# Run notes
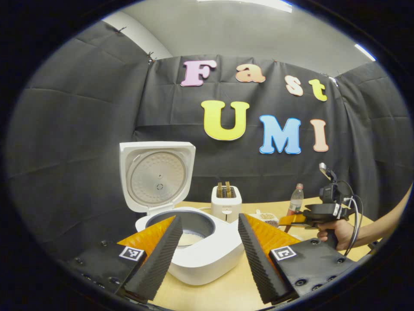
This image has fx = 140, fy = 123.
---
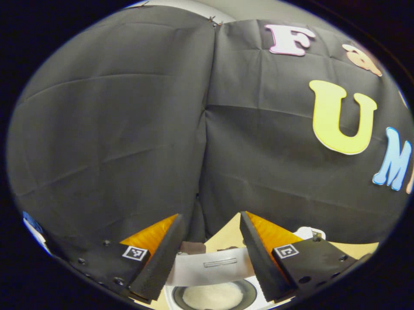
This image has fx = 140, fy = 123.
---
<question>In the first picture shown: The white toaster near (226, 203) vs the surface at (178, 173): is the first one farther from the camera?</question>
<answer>yes</answer>
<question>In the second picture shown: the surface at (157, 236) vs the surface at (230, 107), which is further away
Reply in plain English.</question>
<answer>That would be the surface at (230, 107).</answer>
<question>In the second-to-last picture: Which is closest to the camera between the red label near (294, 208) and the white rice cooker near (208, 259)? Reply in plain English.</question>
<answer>Should be the white rice cooker.</answer>
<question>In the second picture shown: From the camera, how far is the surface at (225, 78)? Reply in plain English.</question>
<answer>Approximately 0.535 meters.</answer>
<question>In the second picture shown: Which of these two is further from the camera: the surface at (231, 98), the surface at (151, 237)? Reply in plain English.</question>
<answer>The surface at (231, 98) sits farther back.</answer>
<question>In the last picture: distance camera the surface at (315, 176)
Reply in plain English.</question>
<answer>I'd say 0.425 meters.</answer>
